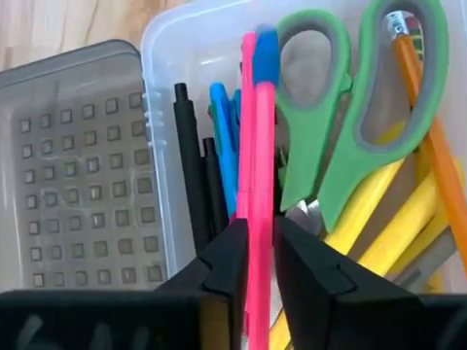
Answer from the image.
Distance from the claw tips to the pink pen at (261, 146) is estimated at 3.0cm.
